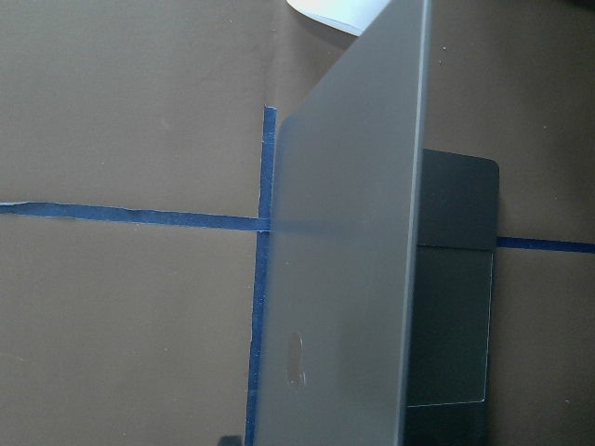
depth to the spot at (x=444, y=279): 35.9 centimetres.
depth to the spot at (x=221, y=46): 32.2 centimetres.
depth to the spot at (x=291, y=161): 28.8 centimetres.
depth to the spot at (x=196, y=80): 31.6 centimetres.
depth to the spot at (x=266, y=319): 31.2 centimetres.
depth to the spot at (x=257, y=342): 32.4 centimetres.
